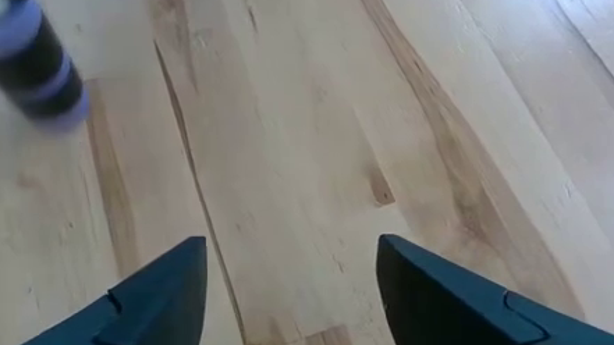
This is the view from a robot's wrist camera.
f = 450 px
[request] What's nearer the camera in this picture, the bottle at (3, 38) or the point at (403, 299)? Answer in JSON.
[reply] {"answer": "point at (403, 299)"}
[request] The point at (435, 22) is less than 60 cm from camera, true? Answer in JSON.
[reply] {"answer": true}
[request] Does the point at (503, 277) sit beyond the 50 cm mark from the camera? Answer in JSON.
[reply] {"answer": false}
